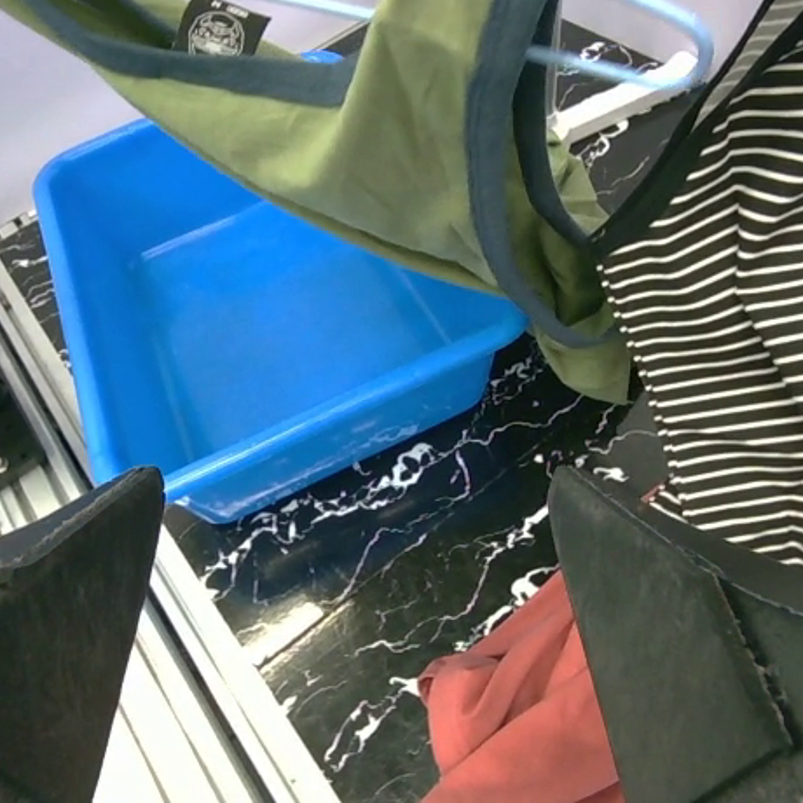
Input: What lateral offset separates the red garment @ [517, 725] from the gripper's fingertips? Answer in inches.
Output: right: 3.5 in
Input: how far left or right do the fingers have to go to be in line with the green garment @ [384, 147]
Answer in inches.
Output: right: 0.4 in
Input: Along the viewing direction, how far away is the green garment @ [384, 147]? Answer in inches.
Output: 10.6 in
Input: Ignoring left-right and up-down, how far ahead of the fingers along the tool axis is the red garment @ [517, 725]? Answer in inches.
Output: 0.8 in
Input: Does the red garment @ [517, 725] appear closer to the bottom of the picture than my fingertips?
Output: yes
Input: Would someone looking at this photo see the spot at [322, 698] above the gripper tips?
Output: no
